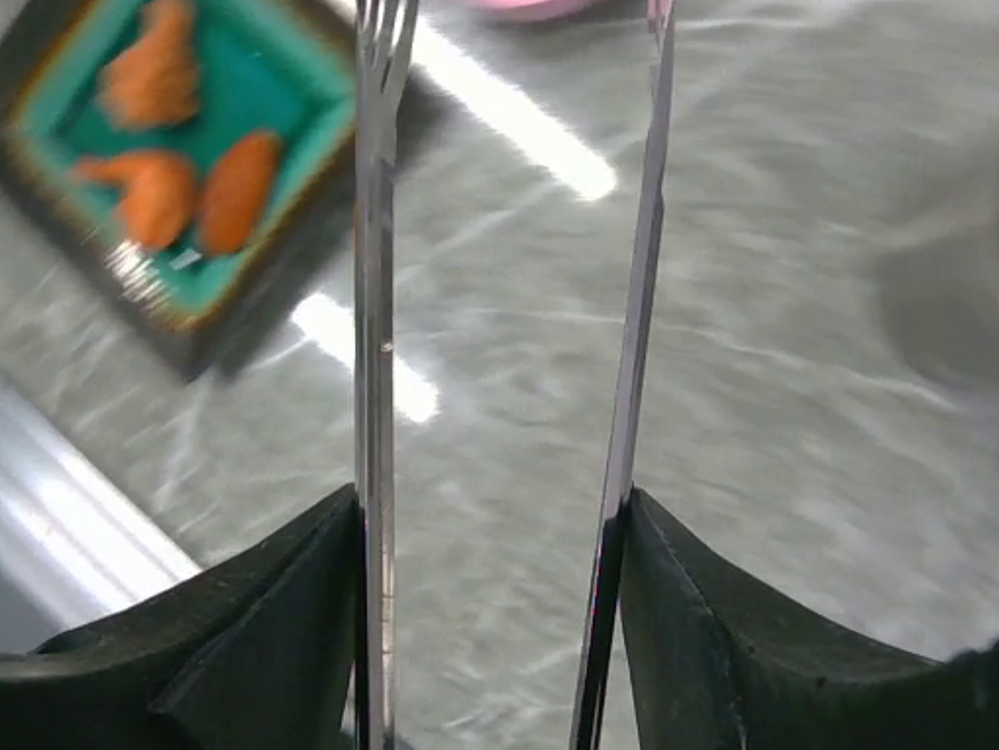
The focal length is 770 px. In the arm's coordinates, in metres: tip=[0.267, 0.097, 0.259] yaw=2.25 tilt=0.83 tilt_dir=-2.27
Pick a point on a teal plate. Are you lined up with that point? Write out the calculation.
Teal plate: at (275, 52)
Where the gripper would land if lowered straight down: (615, 410)
Offset right in the image ≈ -0.178 m
Offset up in the image ≈ 0.186 m
Image right, in the arm's axes = (cos(yaw), sin(yaw)) = (cos(2.25), sin(2.25)) = (-0.628, 0.778)
Image up, in the arm's axes = (-sin(yaw), cos(yaw)) = (-0.778, -0.628)
Move = offset right × image right + offset up × image up = -0.178 × (-0.628, 0.778) + 0.186 × (-0.778, -0.628) = (-0.033, -0.255) m
Goal = tip + move = (0.267, 0.097) + (-0.033, -0.255) = (0.234, -0.158) m
Distance to move = √((-0.033)² + (-0.255)²) = 0.257 m
Lined up (within 0.02 m)? 0.257 ≥ 0.02, so no
